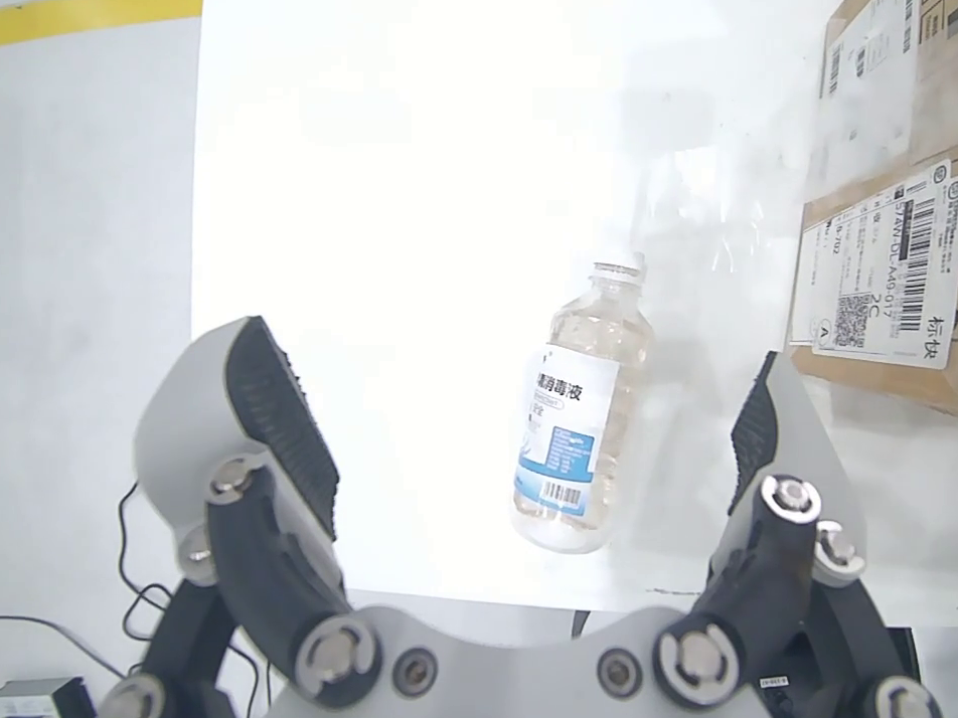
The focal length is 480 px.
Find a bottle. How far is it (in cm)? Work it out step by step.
Position in the image: (601, 338)
Edges: (534, 388), (633, 410)
Apparent span = sqrt((633 - 534)^2 + (410 - 388)^2) = 101 px
Physical span ≈ 5.8 cm
Distance = focal length * physical span / apparent span = 480 * 5.8 / 101 = 27.6 cm
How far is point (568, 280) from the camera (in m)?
0.334
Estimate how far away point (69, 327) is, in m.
1.030
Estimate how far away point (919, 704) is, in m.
0.060
